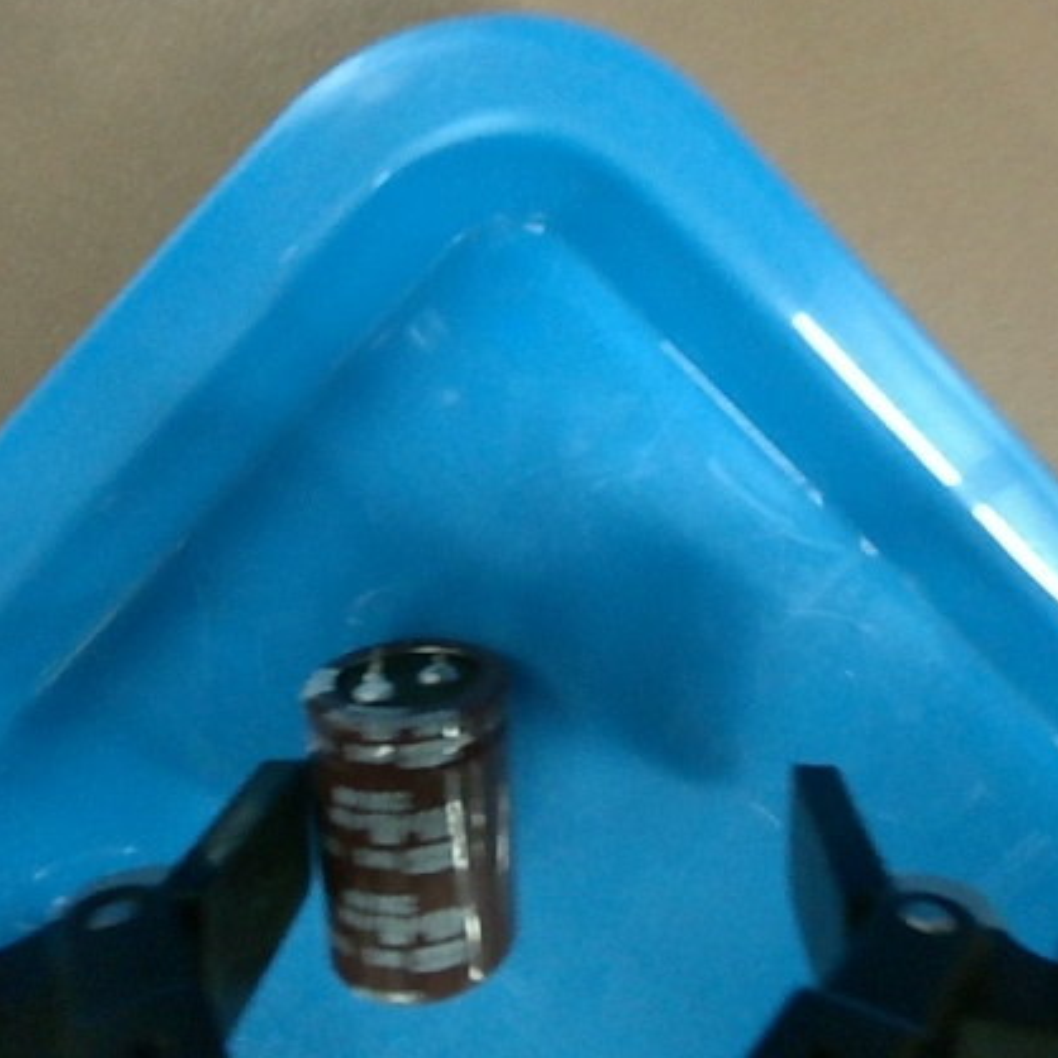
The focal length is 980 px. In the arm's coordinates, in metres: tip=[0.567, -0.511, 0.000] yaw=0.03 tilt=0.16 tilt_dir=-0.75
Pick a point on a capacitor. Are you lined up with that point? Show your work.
Capacitor: at (411, 818)
Spot straight below the gripper: (548, 822)
Error right in the image ≈ -0.018 m
Error up in the image ≈ 0.022 m
Image right, in the arm's axes = (cos(yaw), sin(yaw)) = (cos(0.03), sin(0.03)) = (1.000, 0.030)
Image up, in the arm's axes = (-sin(yaw), cos(yaw)) = (-0.030, 1.000)
Move = error right · image right + error up · image up = -0.018 · (1.000, 0.030) + 0.022 · (-0.030, 1.000) = (-0.019, 0.021) m
New position = tip + move = (0.567, -0.511) + (-0.019, 0.021) = (0.548, -0.490) m
Length of the move = √((-0.019)² + 0.021²) = 0.028 m
Lined up (within 0.02 m)? 0.028 ≥ 0.02, so no
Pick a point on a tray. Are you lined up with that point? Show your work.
Tray: at (550, 122)
Spot straight below the gripper: (548, 822)
Error right in the image ≈ 0.002 m
Error up in the image ≈ 0.110 m
Image right, in the arm's axes = (cos(yaw), sin(yaw)) = (cos(0.03), sin(0.03)) = (1.000, 0.030)
Image up, in the arm's axes = (-sin(yaw), cos(yaw)) = (-0.030, 1.000)
Move = error right · image right + error up · image up = 0.002 · (1.000, 0.030) + 0.110 · (-0.030, 1.000) = (-0.001, 0.110) m
New position = tip + move = (0.567, -0.511) + (-0.001, 0.110) = (0.566, -0.401) m
Length of the move = √((-0.001)² + 0.110²) = 0.110 m
Lined up (within 0.02 m)? 0.110 ≥ 0.02, so no
